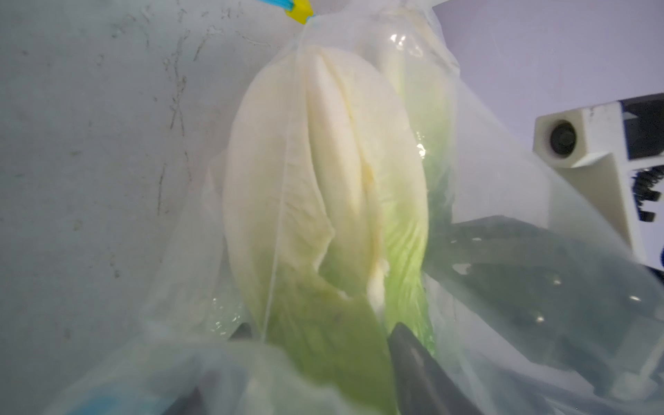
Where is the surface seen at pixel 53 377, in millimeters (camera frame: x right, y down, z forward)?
(-93, 55, 78)

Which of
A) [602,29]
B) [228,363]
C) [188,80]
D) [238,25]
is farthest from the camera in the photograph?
[602,29]

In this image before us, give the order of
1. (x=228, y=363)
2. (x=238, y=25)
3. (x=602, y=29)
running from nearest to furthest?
(x=228, y=363)
(x=238, y=25)
(x=602, y=29)

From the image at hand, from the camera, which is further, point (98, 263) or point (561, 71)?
point (561, 71)

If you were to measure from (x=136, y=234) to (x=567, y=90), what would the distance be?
61.9 centimetres

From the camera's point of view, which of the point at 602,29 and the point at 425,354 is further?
the point at 602,29

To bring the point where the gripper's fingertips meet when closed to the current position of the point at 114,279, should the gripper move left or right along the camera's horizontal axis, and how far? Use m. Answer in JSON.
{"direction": "left", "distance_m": 0.084}

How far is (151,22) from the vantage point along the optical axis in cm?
10.2

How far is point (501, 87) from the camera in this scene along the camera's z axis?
45.2cm

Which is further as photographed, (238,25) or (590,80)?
(590,80)

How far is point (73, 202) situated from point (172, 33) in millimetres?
81

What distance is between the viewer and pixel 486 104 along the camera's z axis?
0.471 meters

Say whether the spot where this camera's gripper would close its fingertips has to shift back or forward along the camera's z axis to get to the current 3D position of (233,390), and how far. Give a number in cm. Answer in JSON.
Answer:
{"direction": "back", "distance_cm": 2.1}

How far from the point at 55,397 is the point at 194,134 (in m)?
0.104

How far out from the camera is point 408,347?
7.8 centimetres

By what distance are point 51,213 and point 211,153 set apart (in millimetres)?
61

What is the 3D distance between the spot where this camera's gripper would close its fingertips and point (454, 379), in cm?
26.0

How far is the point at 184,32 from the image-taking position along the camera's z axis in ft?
0.368

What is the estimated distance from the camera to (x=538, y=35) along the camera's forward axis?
1.328 ft

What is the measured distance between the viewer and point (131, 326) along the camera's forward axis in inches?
3.75

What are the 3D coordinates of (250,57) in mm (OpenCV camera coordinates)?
(-46, -84, 141)

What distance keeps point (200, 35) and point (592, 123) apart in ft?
0.709

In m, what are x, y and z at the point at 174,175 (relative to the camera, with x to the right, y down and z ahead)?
(-0.071, -0.013, 0.108)

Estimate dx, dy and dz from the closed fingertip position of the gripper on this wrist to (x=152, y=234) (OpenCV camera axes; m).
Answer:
(-0.076, -0.038, 0.006)

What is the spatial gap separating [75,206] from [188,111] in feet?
0.188

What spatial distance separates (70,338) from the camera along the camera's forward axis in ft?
0.268

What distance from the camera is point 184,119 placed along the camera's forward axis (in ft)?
0.367
